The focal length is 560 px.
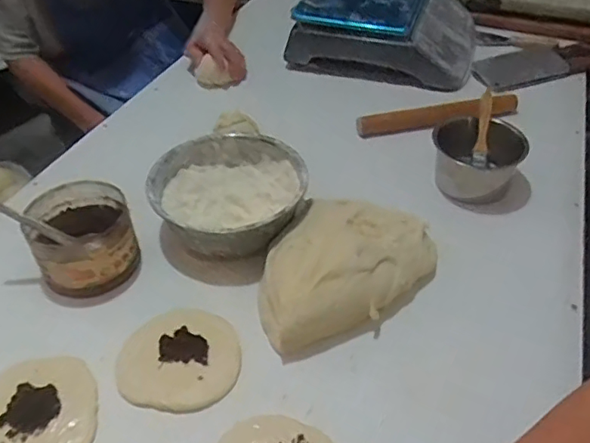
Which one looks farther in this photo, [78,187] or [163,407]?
[78,187]

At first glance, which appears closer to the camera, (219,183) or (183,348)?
(183,348)

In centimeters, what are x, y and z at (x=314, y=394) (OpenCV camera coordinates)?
(2.1, 18.2, 59.9)

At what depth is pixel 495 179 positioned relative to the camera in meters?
0.772

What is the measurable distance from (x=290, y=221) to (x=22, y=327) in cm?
34.9

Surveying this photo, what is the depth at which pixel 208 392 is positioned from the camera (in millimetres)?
598

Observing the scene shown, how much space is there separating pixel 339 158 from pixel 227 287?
37.0 cm

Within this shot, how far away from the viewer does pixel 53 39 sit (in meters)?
1.287

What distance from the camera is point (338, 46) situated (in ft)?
3.506

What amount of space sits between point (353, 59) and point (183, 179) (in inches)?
18.51

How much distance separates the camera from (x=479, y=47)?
3.833ft

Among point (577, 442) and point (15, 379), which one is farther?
point (15, 379)

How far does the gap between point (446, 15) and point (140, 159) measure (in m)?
0.710

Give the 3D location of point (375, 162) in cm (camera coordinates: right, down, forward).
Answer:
(13.8, -10.2, 95.4)

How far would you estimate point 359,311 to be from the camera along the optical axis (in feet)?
2.084

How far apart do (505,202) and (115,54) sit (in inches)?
38.85

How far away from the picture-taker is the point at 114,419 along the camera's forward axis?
576mm

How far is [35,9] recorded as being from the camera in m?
1.248

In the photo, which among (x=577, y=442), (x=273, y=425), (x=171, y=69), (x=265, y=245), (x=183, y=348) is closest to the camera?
(x=577, y=442)

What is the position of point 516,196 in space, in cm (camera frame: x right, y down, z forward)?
(32.1, -3.7, 79.5)

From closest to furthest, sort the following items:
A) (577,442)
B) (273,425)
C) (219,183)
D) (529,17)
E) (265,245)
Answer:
(577,442) < (273,425) < (265,245) < (219,183) < (529,17)

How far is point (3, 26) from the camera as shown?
1.244 metres

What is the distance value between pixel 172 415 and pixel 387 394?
22.3 centimetres
